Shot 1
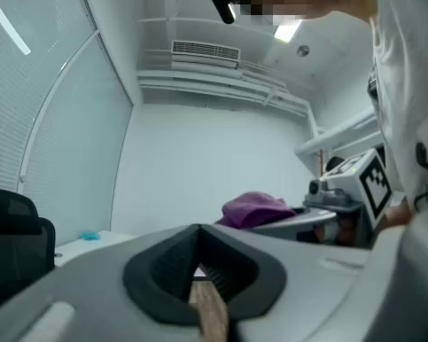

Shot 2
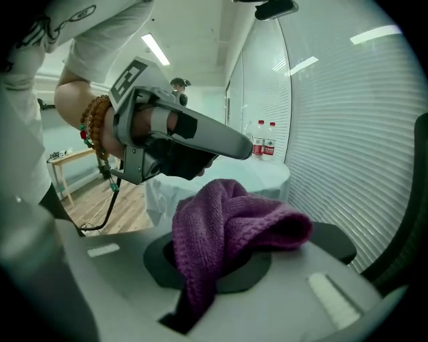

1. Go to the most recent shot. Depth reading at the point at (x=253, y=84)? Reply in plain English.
In camera coordinates, the point at (x=253, y=84) has a depth of 102 centimetres.
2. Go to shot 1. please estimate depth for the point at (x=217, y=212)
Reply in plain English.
The camera sees the point at (x=217, y=212) at a depth of 173 centimetres.
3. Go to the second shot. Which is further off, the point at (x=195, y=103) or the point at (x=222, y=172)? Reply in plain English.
Of the point at (x=195, y=103) and the point at (x=222, y=172), the one with the larger depth is the point at (x=195, y=103).
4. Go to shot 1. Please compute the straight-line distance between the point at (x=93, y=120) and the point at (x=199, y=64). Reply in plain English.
As the crow flies, the point at (x=93, y=120) to the point at (x=199, y=64) is 153 centimetres.
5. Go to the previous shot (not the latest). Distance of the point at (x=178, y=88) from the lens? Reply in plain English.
The point at (x=178, y=88) is at a depth of 178 centimetres.
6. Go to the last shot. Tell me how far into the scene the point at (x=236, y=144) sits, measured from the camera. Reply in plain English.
Looking through the camera, the point at (x=236, y=144) is about 9 centimetres away.
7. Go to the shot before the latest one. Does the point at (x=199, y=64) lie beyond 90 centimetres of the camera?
Yep.
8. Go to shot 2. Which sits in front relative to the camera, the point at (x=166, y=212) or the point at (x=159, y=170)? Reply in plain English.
Comparing how far the point at (x=166, y=212) and the point at (x=159, y=170) are from the camera, the nearer is the point at (x=159, y=170).
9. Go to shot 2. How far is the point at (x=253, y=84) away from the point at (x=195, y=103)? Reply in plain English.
Measured in 3D, the distance from the point at (x=253, y=84) to the point at (x=195, y=103) is 323 centimetres.
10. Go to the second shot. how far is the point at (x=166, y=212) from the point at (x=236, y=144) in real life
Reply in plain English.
The point at (x=166, y=212) lies at a distance from the point at (x=236, y=144) of about 28 centimetres.
